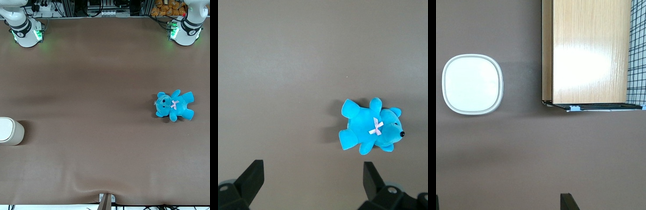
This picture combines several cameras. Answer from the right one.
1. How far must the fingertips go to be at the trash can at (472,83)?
32.6 cm
